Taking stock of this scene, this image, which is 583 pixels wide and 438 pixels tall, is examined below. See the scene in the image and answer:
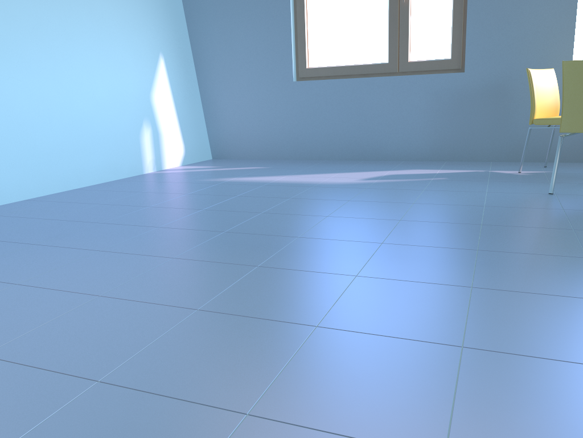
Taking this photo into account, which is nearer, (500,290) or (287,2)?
(500,290)

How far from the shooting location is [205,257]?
189 cm

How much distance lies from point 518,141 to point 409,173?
1020 mm

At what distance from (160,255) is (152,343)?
75 centimetres

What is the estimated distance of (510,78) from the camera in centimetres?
392

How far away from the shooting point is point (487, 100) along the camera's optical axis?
4021 millimetres

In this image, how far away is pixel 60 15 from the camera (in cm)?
346

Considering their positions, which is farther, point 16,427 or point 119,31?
point 119,31

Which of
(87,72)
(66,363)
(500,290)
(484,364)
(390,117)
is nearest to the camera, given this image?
(484,364)

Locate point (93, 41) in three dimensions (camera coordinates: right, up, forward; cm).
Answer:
(-146, 131, 373)

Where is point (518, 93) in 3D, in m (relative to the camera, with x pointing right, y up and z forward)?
(1.76, 0.98, 3.92)

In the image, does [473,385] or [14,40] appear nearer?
[473,385]

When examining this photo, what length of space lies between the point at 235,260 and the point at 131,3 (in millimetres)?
3201

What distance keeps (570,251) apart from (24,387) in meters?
1.73

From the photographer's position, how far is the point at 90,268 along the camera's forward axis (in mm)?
1818

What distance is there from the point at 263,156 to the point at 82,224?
258cm

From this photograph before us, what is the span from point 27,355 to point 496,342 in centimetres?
110

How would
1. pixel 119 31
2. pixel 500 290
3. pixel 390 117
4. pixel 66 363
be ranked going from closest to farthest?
pixel 66 363
pixel 500 290
pixel 119 31
pixel 390 117

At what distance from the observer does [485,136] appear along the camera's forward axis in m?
4.08

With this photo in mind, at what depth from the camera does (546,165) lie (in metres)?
3.71

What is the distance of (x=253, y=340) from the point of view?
1.23 metres

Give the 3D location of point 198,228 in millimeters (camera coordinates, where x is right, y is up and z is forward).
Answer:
(-427, -43, 2328)

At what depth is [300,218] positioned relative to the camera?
2451 mm
